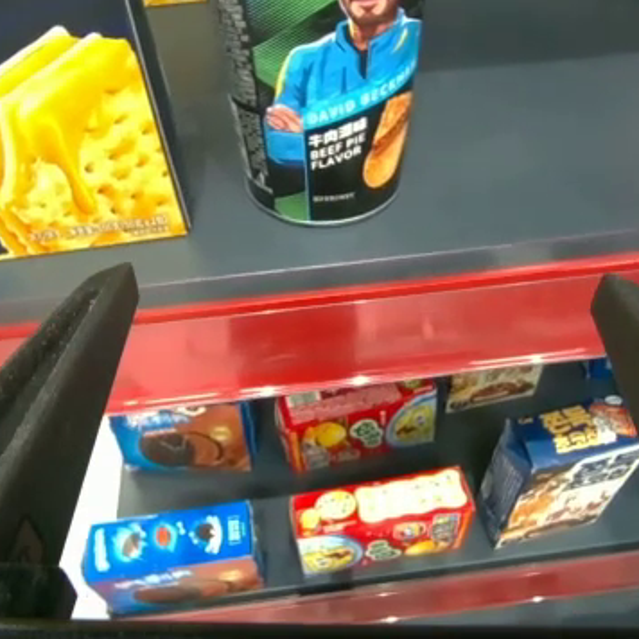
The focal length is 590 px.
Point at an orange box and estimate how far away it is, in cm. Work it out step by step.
Position in the image: (367, 523)
Endpoints: (296, 536), (473, 504)
Span in the image = sqrt((473 - 296)^2 + (536 - 504)^2) = 180 px
Actual span: about 14.3 cm
Depth = focal length * actual span / span in the image = 590 * 14.3 / 180 = 46.9 cm
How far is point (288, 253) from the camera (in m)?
0.217
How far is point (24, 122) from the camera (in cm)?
18.2
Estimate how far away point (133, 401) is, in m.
0.218
